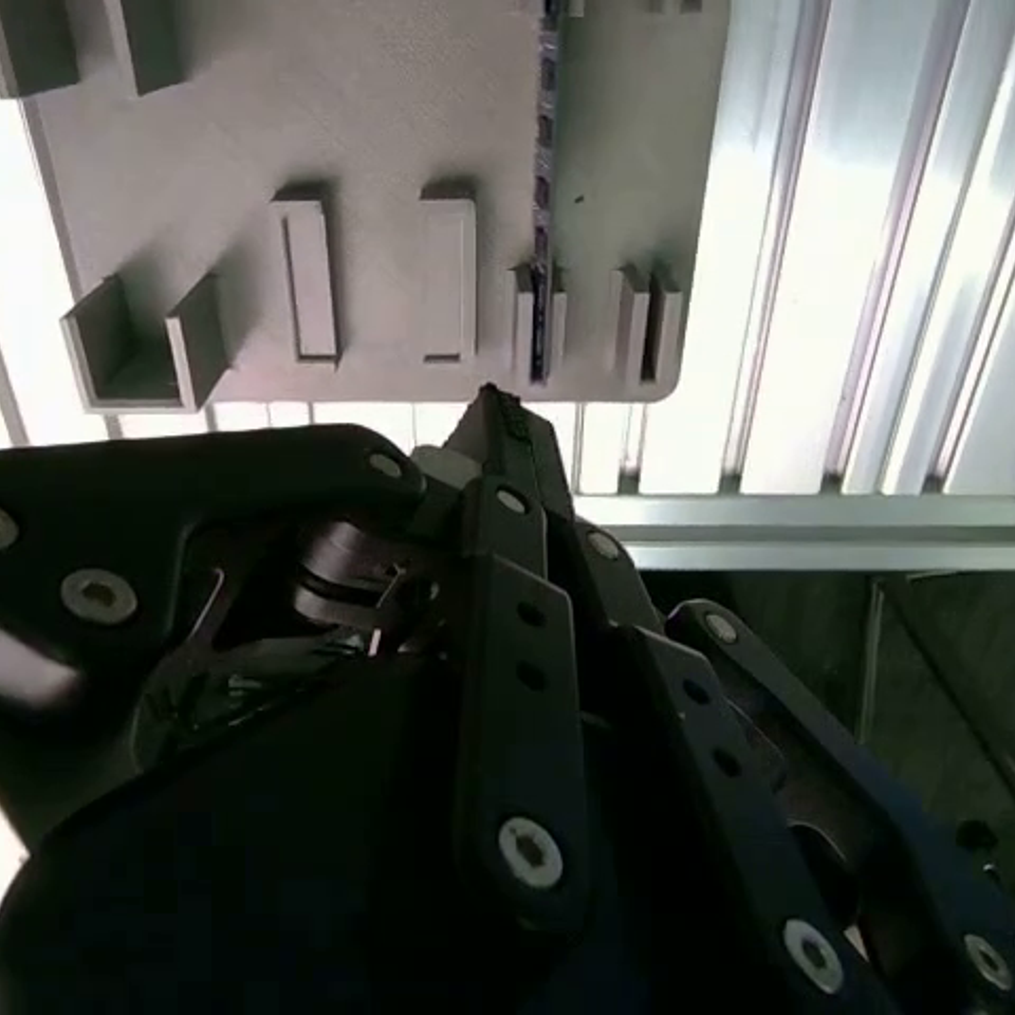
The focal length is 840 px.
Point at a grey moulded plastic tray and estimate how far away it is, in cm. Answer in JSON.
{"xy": [290, 180], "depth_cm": 26.3}
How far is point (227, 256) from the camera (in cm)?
27.7
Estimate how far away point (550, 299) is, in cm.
25.8
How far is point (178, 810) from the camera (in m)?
0.062
